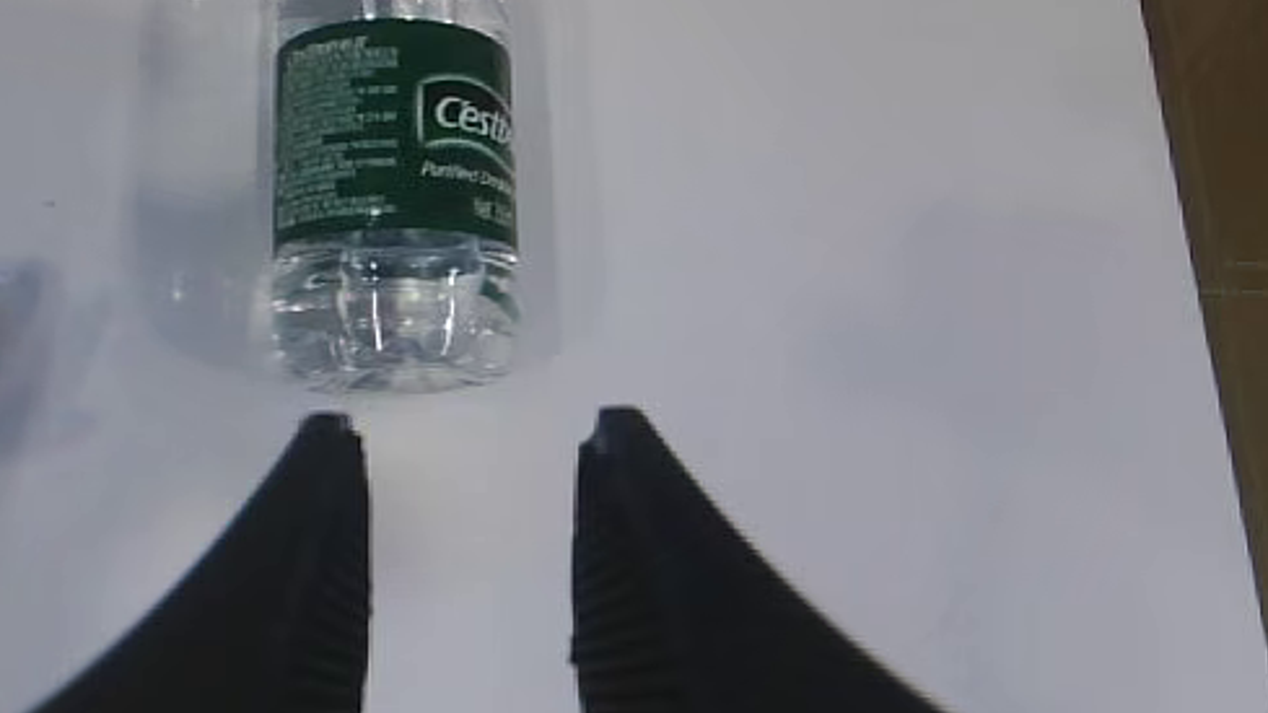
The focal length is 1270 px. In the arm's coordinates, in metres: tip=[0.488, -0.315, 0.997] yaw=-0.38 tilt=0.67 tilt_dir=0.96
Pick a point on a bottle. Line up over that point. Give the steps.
Bottle: pixel (398, 257)
Where the gripper would land: (306, 467)
Gap right in the image ~ 0.016 m
Gap up in the image ~ 0.045 m
Image right, in the arm's axes = (cos(yaw), sin(yaw)) = (cos(-0.38), sin(-0.38)) = (0.929, -0.371)
Image up, in the arm's axes = (-sin(yaw), cos(yaw)) = (0.371, 0.929)
Move = gap right * image right + gap up * image up = 0.016 * (0.929, -0.371) + 0.045 * (0.371, 0.929) = (0.032, 0.036) m
Target = tip + move = (0.488, -0.315) + (0.032, 0.036) = (0.520, -0.279) m
Length of the move = sqrt(0.032**2 + 0.036**2) = 0.048 m
Lined up before moving (within 0.02 m)? 0.048 >= 0.02, so no
